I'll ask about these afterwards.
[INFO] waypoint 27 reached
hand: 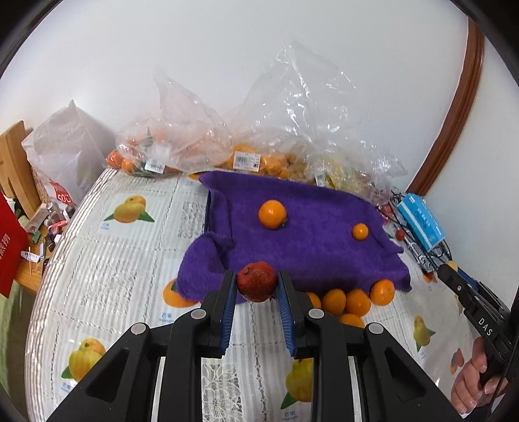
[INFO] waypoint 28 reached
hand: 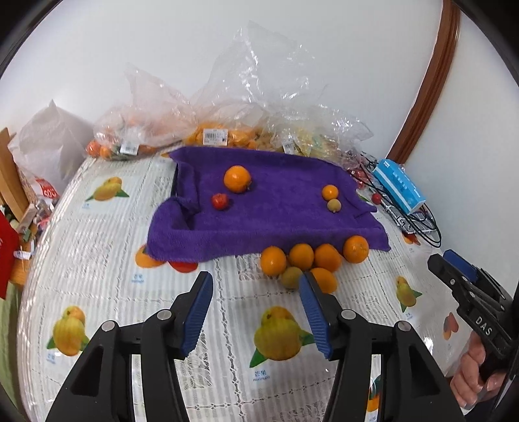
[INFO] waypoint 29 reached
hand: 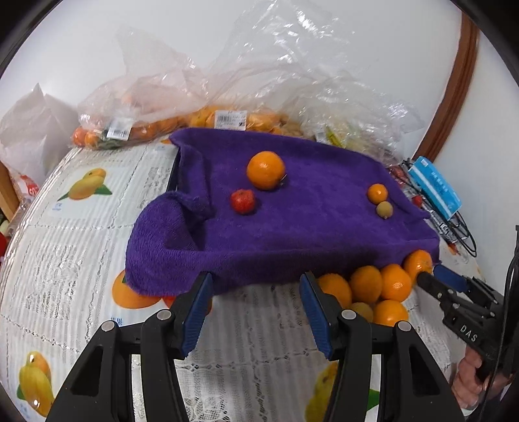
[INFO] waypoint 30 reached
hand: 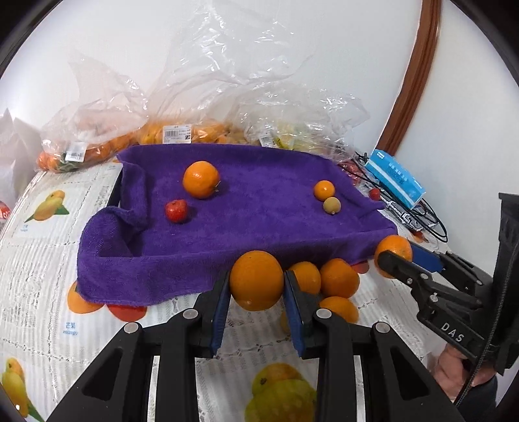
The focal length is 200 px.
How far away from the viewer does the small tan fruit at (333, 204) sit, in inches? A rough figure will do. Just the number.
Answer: 10
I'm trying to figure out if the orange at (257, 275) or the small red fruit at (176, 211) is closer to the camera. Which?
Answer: orange
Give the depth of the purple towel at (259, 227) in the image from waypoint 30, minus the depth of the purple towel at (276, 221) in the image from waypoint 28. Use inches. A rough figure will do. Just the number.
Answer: -3
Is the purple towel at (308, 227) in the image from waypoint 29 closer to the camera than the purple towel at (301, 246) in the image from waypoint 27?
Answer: yep
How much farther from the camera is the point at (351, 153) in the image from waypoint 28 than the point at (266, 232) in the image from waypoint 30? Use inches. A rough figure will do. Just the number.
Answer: 7
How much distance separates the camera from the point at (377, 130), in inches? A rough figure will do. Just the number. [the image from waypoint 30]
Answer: 21
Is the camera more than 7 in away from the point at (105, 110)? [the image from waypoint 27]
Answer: yep
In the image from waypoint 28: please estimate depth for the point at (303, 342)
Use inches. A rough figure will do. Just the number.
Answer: 7
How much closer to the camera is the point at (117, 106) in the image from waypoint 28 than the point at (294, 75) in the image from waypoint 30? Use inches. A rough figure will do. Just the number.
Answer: 4
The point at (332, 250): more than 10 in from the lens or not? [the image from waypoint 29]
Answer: nope
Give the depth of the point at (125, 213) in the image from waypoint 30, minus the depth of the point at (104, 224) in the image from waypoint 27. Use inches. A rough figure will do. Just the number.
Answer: -4
